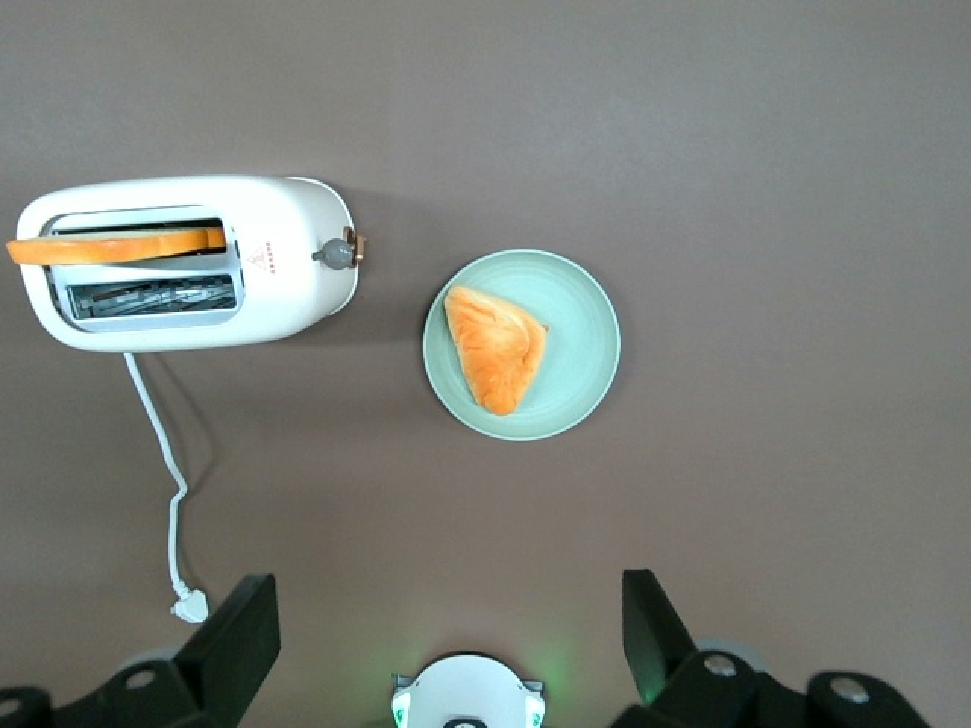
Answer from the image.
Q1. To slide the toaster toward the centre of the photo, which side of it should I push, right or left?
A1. left

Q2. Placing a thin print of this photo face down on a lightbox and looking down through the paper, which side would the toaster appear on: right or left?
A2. right

